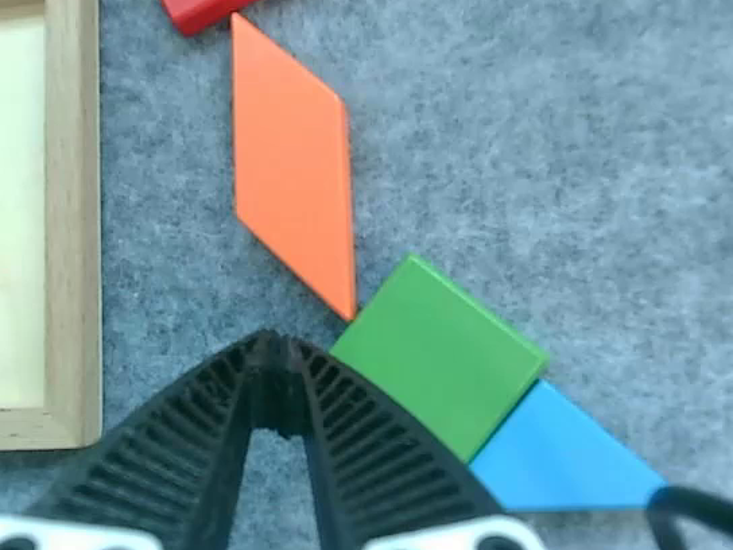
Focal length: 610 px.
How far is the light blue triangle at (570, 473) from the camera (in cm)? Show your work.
Physical size ≈ 1.9 cm
Opposite edges: (541, 510), (605, 432)
Size in pixels = √((605 − 541)² + (510 − 432)²) = 101 px
Distance = focal length × physical size / size in pixels = 610 × 1.9 / 101 = 11.5 cm
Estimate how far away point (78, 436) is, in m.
0.137
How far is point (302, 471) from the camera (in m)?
0.134
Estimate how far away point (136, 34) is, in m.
0.155
